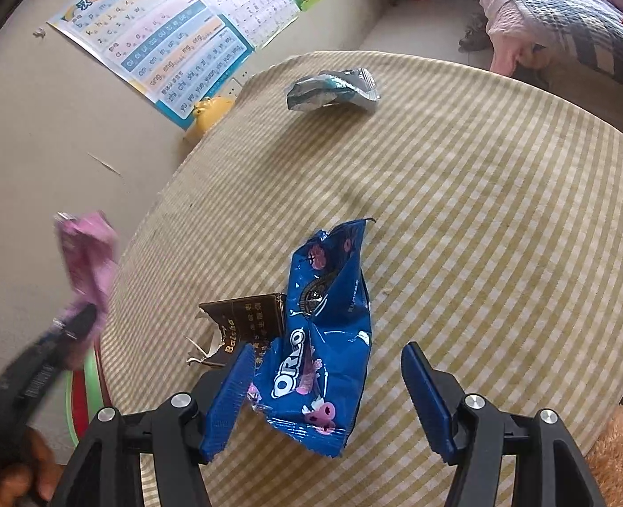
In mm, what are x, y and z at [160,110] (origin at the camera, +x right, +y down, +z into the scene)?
(-392, -376, 560)

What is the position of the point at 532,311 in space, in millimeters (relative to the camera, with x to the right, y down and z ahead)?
(110, 26, 102)

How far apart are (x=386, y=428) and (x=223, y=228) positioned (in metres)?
0.213

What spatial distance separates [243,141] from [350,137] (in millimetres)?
148

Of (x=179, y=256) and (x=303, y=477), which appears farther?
(x=179, y=256)

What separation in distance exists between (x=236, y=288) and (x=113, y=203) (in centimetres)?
54.2

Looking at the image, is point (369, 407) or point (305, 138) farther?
point (305, 138)

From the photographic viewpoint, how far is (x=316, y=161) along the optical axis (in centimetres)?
22.3

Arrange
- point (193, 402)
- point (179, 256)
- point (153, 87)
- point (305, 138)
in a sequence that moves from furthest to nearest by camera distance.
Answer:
1. point (153, 87)
2. point (179, 256)
3. point (305, 138)
4. point (193, 402)

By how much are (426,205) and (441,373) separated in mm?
107

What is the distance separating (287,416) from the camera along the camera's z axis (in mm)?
111

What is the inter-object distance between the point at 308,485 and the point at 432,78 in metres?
0.336

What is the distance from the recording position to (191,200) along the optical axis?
0.307 m

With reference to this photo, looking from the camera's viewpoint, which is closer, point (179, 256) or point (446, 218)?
point (446, 218)

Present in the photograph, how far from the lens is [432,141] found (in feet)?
0.573

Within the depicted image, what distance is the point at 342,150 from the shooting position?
0.704 ft

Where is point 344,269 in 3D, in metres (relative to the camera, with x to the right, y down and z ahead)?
(0.017, 0.008, 0.140)

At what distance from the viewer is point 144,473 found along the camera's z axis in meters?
0.181

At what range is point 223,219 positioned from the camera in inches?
10.05

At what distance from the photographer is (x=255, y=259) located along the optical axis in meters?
0.210

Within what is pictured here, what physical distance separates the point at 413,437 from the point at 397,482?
27 millimetres

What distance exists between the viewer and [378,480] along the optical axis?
0.341 feet

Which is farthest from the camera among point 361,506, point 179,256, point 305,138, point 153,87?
point 153,87
